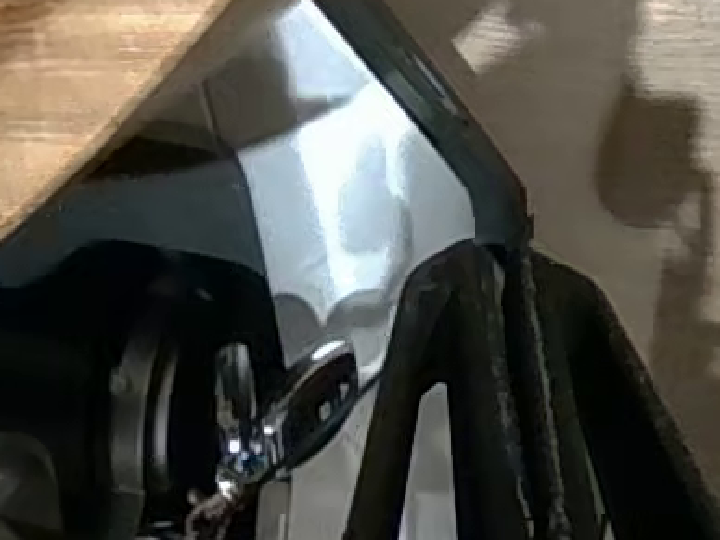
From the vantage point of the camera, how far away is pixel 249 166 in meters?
0.486

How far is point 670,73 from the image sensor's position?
664 mm

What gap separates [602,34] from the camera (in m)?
0.667

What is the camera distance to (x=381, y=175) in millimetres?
478

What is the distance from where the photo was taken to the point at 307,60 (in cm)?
46.7

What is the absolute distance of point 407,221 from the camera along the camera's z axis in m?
0.483
